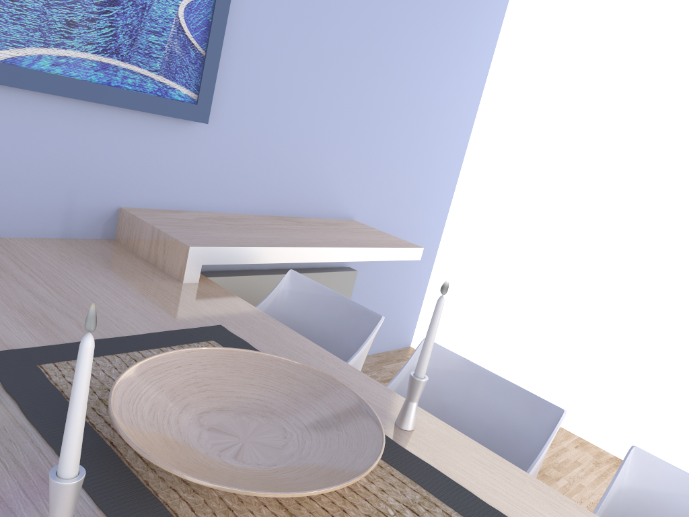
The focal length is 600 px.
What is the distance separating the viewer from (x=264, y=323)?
1.73 m

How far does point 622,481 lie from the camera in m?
1.34

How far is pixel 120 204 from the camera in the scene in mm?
2152

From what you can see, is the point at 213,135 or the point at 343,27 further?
the point at 343,27

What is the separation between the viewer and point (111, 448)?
996 millimetres

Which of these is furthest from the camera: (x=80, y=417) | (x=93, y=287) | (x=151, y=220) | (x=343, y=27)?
(x=343, y=27)

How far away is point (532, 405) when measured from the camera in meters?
1.53

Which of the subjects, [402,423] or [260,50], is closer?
[402,423]

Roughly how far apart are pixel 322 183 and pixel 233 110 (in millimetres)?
642

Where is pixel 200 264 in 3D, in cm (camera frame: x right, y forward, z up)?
(-46, 192, -2)

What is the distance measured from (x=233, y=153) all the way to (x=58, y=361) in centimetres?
137

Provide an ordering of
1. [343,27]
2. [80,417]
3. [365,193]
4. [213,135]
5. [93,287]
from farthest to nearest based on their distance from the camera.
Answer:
1. [365,193]
2. [343,27]
3. [213,135]
4. [93,287]
5. [80,417]

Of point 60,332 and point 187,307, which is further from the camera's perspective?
point 187,307

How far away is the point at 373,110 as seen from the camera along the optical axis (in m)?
2.95

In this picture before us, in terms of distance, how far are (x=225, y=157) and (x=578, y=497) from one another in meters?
2.11

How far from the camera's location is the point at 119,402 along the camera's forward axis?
3.30 feet

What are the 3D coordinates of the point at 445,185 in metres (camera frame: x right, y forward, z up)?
(0.61, 3.63, 0.44)

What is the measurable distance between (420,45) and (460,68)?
1.34 ft

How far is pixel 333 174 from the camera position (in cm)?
290

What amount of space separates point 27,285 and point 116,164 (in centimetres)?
65

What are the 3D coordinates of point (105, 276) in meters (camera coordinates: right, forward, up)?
(-0.71, 1.79, -0.05)

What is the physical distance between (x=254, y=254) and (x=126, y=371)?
1001 millimetres

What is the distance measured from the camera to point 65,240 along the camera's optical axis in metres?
2.02
